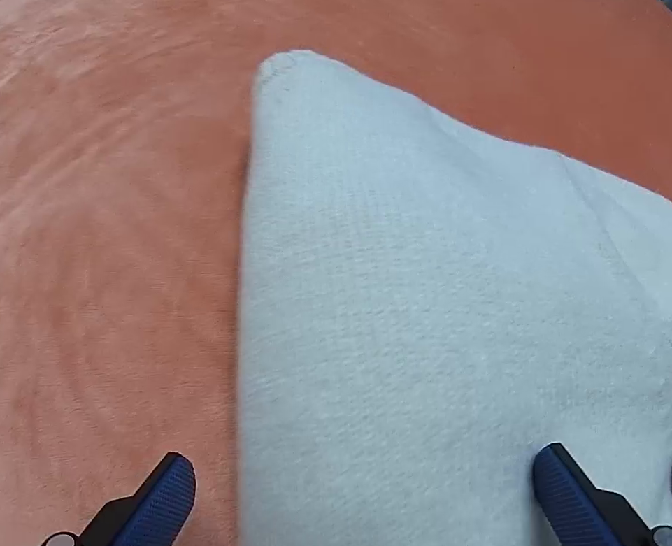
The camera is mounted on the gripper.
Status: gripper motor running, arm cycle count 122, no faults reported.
Between the point at (432,328) and the spot at (160,106), which is at greater depth? Answer in a sentence.
Answer: Between the spot at (160,106) and the point at (432,328), the one that lies farther from the camera is the spot at (160,106).
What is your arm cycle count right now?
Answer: My arm cycle count is 122.
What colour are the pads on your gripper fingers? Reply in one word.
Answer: Blue
Give the 3D distance separating the point at (432,328) and the spot at (296,283). Answer in a sentence.
Answer: The 3D distance between the point at (432,328) and the spot at (296,283) comes to 42 millimeters.
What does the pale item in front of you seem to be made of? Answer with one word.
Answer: Fabric
How far away does the spot at (237,71) sit from the point where this was shot? Answer in a sentence.
Answer: From the viewpoint of this photo, the spot at (237,71) is 255 millimeters away.
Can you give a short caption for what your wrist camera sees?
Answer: Folded cloth on a soft surface
How much farther into the scene does the spot at (616,226) lie than the spot at (296,283)? Answer in a sentence.
Answer: Seen from the camera, the spot at (616,226) lies further off than the spot at (296,283) by about 48 millimeters.
